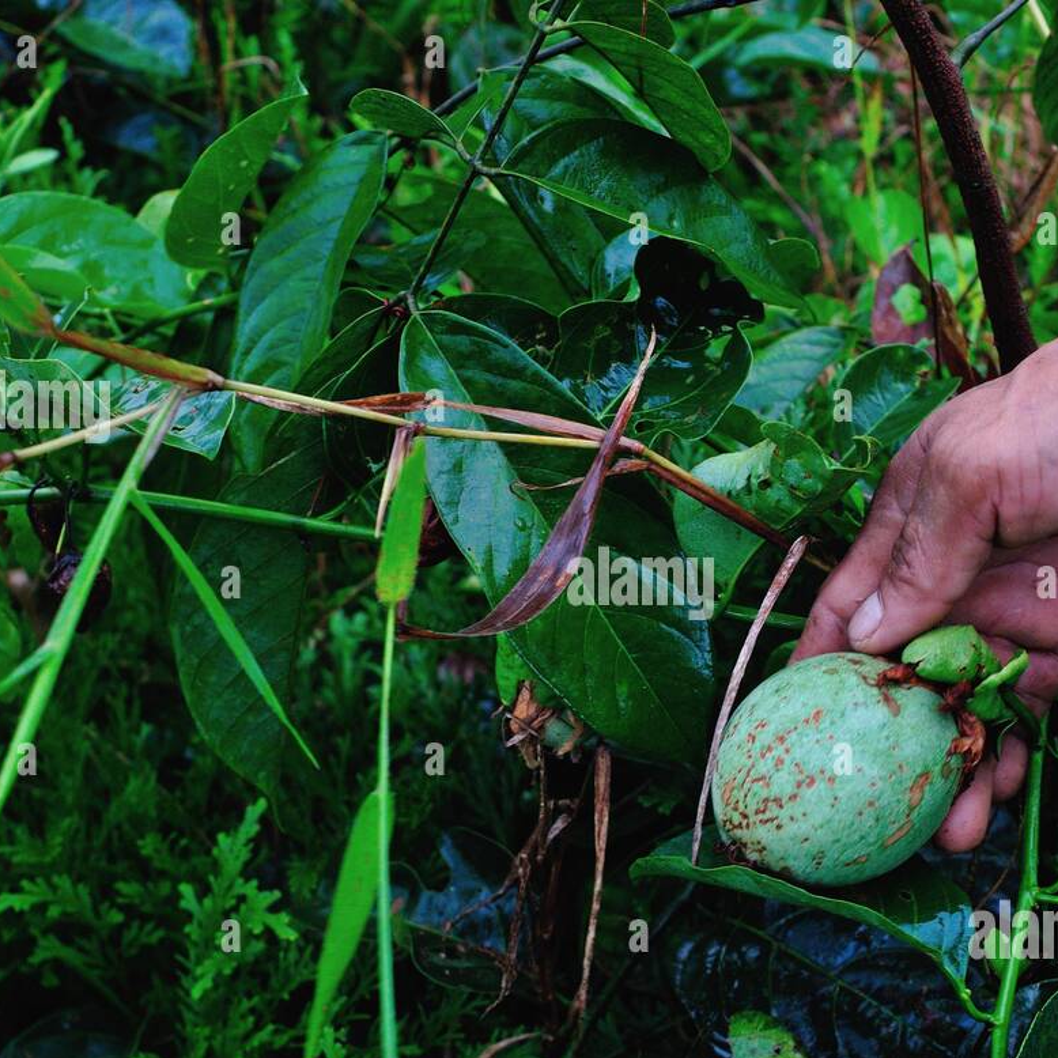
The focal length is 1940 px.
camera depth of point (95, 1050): 61.3 centimetres
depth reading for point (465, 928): 60.2 centimetres
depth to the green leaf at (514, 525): 50.8 centimetres
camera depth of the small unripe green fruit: 49.1 centimetres
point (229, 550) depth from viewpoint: 54.7 centimetres
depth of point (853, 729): 49.6 centimetres
